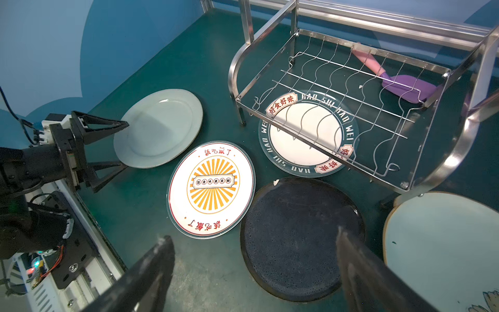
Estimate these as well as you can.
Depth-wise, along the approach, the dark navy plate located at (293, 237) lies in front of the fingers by 13.3 cm.
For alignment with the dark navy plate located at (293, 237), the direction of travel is right.
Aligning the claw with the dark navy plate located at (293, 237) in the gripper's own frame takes 7.4 cm to the right and 17.6 cm down.
